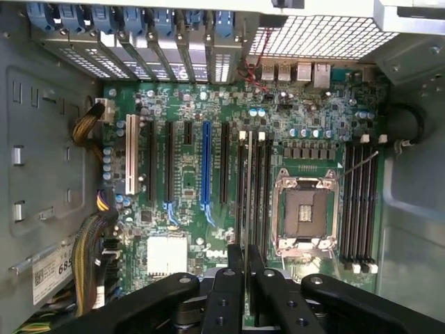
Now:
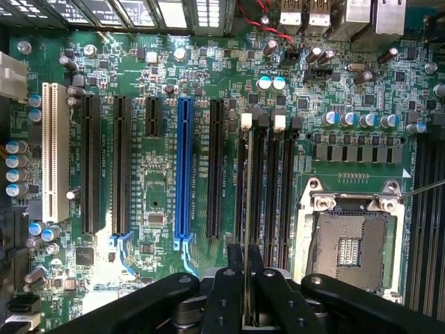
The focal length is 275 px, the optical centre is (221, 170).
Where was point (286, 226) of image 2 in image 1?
[267, 197]
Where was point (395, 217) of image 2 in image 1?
[333, 192]
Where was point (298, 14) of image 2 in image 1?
[272, 73]
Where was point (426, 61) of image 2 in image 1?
[350, 98]
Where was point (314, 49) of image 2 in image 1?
[282, 93]
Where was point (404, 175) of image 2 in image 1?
[338, 166]
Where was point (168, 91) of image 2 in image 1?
[196, 117]
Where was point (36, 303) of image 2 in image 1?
[118, 243]
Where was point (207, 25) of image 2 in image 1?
[220, 81]
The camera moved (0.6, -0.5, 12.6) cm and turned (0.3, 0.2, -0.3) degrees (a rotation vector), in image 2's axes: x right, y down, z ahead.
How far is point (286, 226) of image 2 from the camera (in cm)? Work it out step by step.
Same point in image 1: (267, 197)
Lens distortion: small
Corrected for the turn = (267, 197) rotated by (-0.3, -0.2, 0.3) degrees = (266, 199)
Parallax in y = 199 - 226 = -27 px
Pixels from centre = 199 - 170 = 29 px
Depth = (focal length × move down - pixels from centre × move ahead) / parallax = (275 × (-0.5) - 29 × 12.6) / (-27) = (-137.5 - 365.4) / (-27) = -502.9 / (-27) = 18.6 cm
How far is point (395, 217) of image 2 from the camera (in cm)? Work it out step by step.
Same point in image 1: (333, 192)
Lens distortion: small
Corrected for the turn = (333, 192) rotated by (-0.3, -0.2, 0.3) degrees = (332, 194)
Parallax in x = 332 - 395 = -63 px
Pixels from centre = 332 - 221 = 111 px
Depth = (focal length × move right - pixels from centre × move ahead) / parallax = (275 × 0.6 - 111 × 12.6) / (-63) = (165 - 1398.6) / (-63) = -1233.6 / (-63) = 19.6 cm
